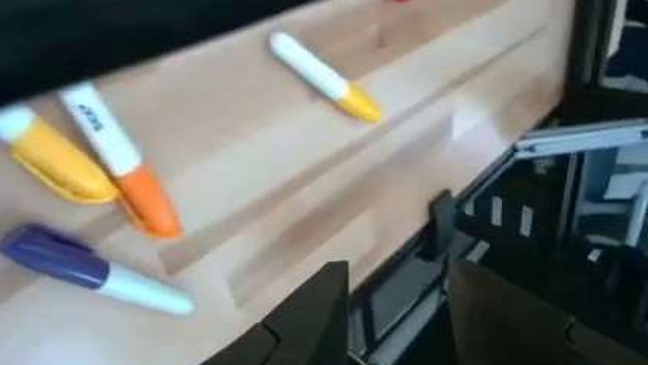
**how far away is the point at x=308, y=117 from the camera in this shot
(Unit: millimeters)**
Roughly 258 millimeters.

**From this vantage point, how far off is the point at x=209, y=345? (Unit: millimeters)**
Roughly 252 millimeters.

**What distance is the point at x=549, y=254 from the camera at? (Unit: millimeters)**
Roughly 637 millimeters.

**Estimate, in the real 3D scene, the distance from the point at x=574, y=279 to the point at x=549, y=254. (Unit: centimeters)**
Roughly 4.7 centimeters.

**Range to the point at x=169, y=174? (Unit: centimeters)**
Roughly 20.9 centimeters.

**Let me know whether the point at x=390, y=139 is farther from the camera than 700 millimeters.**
No.

